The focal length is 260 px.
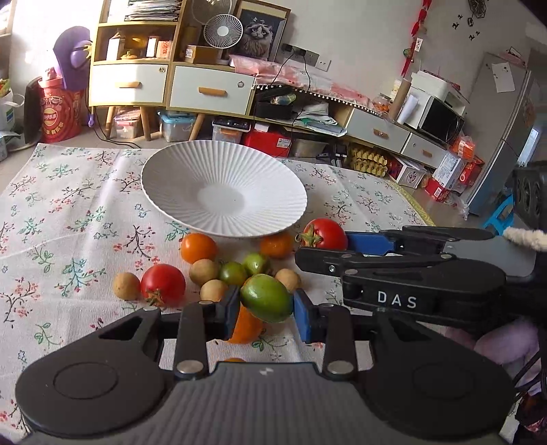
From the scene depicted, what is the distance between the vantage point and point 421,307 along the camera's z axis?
0.094 metres

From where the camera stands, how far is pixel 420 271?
0.361 feet

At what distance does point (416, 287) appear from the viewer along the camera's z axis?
0.320ft

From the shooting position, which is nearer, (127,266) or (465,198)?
(127,266)

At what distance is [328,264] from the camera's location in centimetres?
16.2

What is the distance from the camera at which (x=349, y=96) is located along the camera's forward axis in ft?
3.769

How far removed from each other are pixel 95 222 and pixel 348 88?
4.593ft

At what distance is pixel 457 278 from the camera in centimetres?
9.7

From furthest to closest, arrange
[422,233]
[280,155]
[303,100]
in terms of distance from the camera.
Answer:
[280,155] > [303,100] > [422,233]

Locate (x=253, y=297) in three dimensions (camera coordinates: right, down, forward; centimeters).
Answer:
(-0.7, 3.6, 14.2)

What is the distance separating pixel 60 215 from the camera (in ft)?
0.767

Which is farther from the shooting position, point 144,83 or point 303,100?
point 303,100

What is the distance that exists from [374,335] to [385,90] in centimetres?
177.5

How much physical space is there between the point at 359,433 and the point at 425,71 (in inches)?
76.73

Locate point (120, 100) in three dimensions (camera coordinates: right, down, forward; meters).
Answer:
(-0.650, -0.601, 0.895)

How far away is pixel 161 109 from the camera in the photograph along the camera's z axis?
1080 millimetres

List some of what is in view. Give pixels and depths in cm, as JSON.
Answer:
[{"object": "orange tomato", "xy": [198, 248], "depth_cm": 23.9}, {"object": "green tomato", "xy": [267, 298], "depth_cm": 14.2}, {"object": "white ribbed plate", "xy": [171, 191], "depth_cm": 28.7}, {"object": "floral cloth", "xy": [68, 219], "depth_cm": 23.5}]

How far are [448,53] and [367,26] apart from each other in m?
0.779
